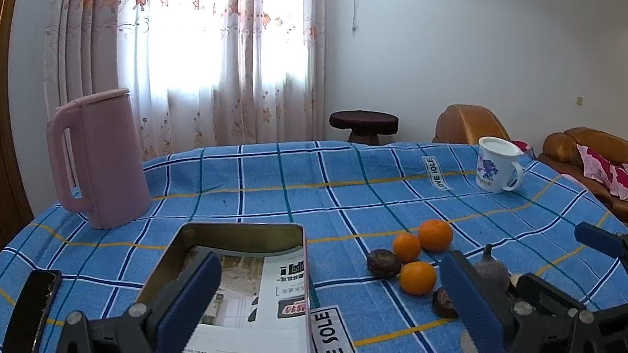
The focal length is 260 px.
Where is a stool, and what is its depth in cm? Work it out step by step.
Pixel: (364, 124)
Edges: (329, 123), (396, 131)
Size in the image = √((396 − 329)² + (131 − 123)²) = 67 px
Real size ≈ 58.5 cm
Distance from the camera = focal length × real size ÷ size in the image = 260 × 58.5 ÷ 67 = 227.0 cm
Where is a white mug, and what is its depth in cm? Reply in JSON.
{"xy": [496, 163], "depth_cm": 45.2}
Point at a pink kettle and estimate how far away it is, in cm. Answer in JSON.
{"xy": [110, 173], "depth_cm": 30.8}
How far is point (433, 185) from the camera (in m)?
0.505
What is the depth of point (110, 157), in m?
0.305
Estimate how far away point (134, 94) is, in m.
0.819
